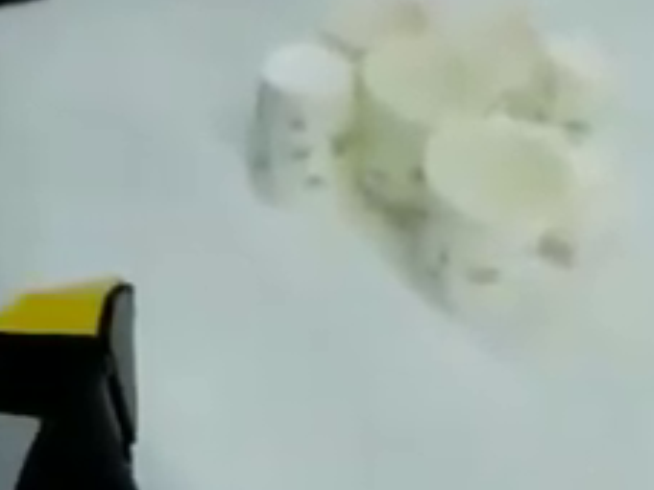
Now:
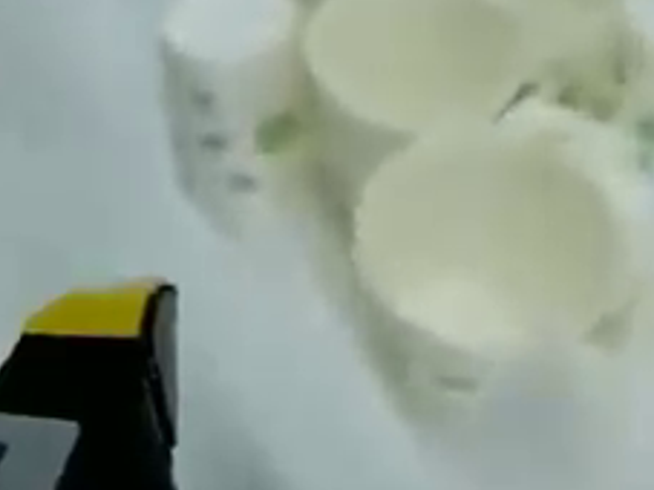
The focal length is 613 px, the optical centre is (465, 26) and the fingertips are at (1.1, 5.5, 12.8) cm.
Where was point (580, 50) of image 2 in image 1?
[521, 81]
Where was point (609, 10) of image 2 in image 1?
[537, 51]
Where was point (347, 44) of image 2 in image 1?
[391, 81]
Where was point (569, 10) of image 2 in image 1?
[510, 55]
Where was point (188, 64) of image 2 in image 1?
[287, 99]
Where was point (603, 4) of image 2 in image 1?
[532, 48]
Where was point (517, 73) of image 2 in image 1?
[486, 97]
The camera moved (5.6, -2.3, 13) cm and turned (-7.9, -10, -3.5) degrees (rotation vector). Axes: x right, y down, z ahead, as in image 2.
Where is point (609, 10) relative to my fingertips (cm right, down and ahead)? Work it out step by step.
Same point in image 1: (537, 51)
Lens distortion: small
Corrected for the turn = (537, 51) rotated by (7.9, 10, 3.5) degrees = (650, -27)
Shift in x = 650 - 609 = 41 px
Pixels from centre = 650 - 465 = 185 px
Depth = (focal length * move right - pixels from centre * move ahead) / shift = (613 * 5.6 - 185 * 13) / 41 = (3432.8 - 2405) / 41 = 1027.8 / 41 = 25.1 cm
Right of the camera = (x - centre x) * depth / focal length = (609 - 465) * 25.1 / 613 = 5.9 cm
Down from the camera = (y - centre y) * depth / focal length = (10 - 26) * 25.1 / 613 = -0.7 cm
From the fingertips = (right, down, depth) - fingertips = (5.9, -0.7, 25.1) - (1.1, 5.5, 12.8) = (4.8, -6.2, 12.3) cm
If I closed now, would that point be between the fingertips? no
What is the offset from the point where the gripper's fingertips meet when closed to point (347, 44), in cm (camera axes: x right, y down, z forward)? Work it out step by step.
Same point in image 1: (391, 81)
Lens distortion: small
Corrected for the turn = (391, 81) rotated by (7.9, 10, 3.5) degrees = (498, -5)
Shift in x = 498 - 347 = 151 px
Pixels from centre = 498 - 465 = 33 px
Depth = (focal length * move right - pixels from centre * move ahead) / shift = (613 * 5.6 - 33 * 13) / 151 = (3432.8 - 429) / 151 = 3003.8 / 151 = 19.9 cm
Right of the camera = (x - centre x) * depth / focal length = (347 - 465) * 19.9 / 613 = -3.8 cm
Down from the camera = (y - centre y) * depth / focal length = (44 - 26) * 19.9 / 613 = 0.6 cm
From the fingertips = (right, down, depth) - fingertips = (-3.8, 0.6, 19.9) - (1.1, 5.5, 12.8) = (-4.9, -4.9, 7.1) cm
If I closed now, would that point be between the fingertips? no
